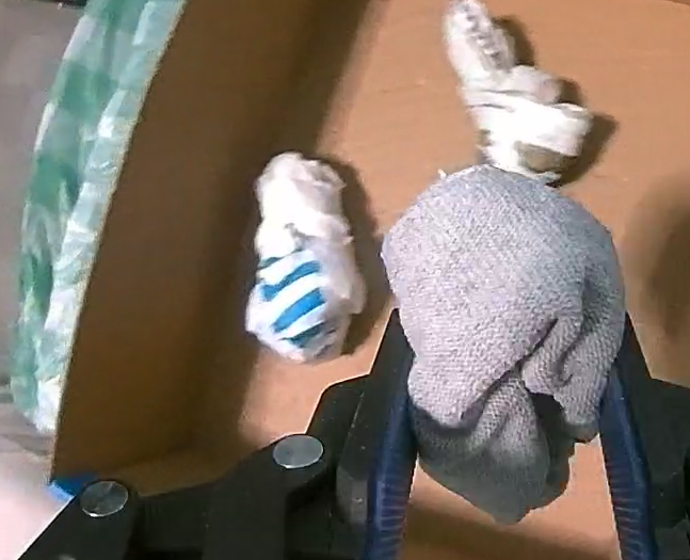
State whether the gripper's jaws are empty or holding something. Holding something
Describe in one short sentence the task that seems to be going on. A gripper seems to be picking up or placing a bundle of grey fabric in a cardboard box.
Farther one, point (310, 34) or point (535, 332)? point (310, 34)
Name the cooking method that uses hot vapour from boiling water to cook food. Steaming
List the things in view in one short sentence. There is a black and blue gripper, a grey fabric bundle, two crumpled white bundles, a cardboard box and some green and white checked material.
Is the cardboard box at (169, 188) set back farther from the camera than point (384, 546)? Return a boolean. true
